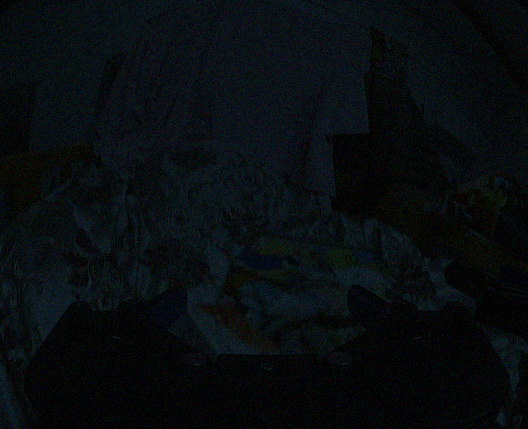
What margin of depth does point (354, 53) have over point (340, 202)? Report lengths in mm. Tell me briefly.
Relative to point (340, 202), point (354, 53) is further back by 207 millimetres.

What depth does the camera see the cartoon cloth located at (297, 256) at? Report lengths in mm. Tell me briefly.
From the viewpoint of this photo, the cartoon cloth located at (297, 256) is 655 millimetres away.

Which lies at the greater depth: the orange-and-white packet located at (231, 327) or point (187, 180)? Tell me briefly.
Of the two, the orange-and-white packet located at (231, 327) and point (187, 180), the farther is point (187, 180).

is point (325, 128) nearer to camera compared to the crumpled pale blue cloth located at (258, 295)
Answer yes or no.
No.

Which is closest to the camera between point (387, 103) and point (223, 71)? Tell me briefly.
Of point (387, 103) and point (223, 71), the shallower in depth is point (387, 103).

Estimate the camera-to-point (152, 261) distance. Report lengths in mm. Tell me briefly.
The depth of point (152, 261) is 462 millimetres.

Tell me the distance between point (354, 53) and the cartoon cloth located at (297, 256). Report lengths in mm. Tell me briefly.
As the crow flies, point (354, 53) to the cartoon cloth located at (297, 256) is 1294 millimetres.

